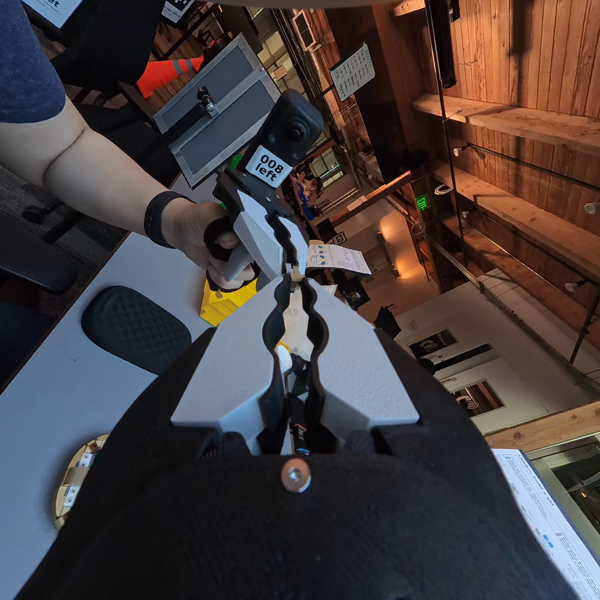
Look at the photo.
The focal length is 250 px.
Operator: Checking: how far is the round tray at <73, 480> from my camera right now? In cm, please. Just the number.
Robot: 26.8
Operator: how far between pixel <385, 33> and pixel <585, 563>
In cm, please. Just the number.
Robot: 564.3
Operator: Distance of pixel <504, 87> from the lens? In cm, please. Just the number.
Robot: 292.4
